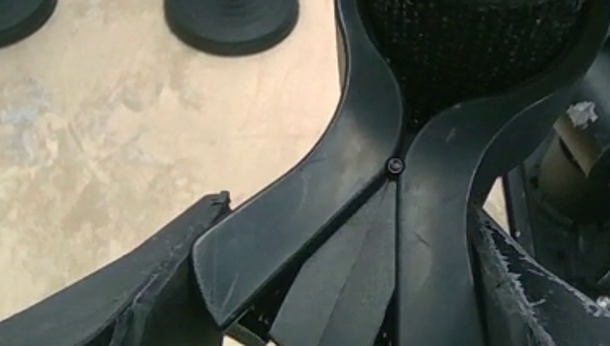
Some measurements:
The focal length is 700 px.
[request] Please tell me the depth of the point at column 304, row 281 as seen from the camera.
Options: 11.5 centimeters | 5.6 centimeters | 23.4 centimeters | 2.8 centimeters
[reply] 11.5 centimeters
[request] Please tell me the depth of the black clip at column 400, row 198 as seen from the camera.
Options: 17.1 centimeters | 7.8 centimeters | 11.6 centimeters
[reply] 11.6 centimeters
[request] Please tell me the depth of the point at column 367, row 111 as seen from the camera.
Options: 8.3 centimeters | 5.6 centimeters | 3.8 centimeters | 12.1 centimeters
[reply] 12.1 centimeters
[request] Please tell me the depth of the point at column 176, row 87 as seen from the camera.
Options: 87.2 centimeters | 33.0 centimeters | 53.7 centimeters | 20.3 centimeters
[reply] 53.7 centimeters
